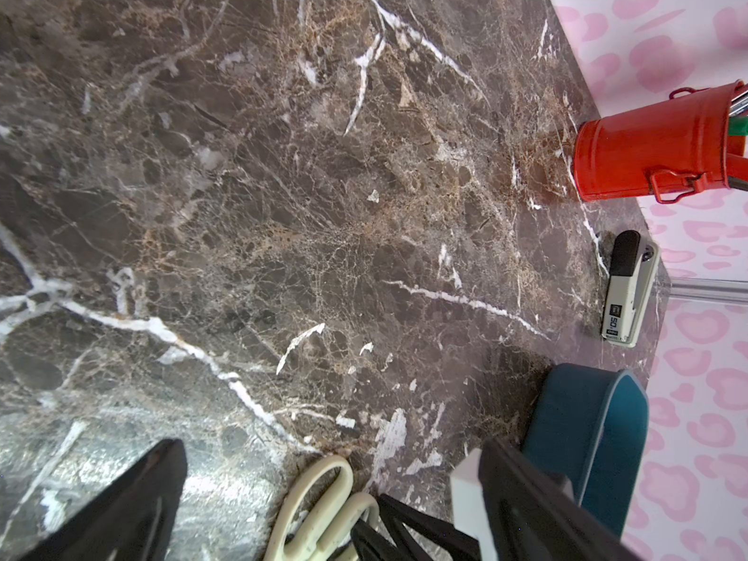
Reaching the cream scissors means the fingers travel 0 inches right, 6 inches down and 3 inches forward.
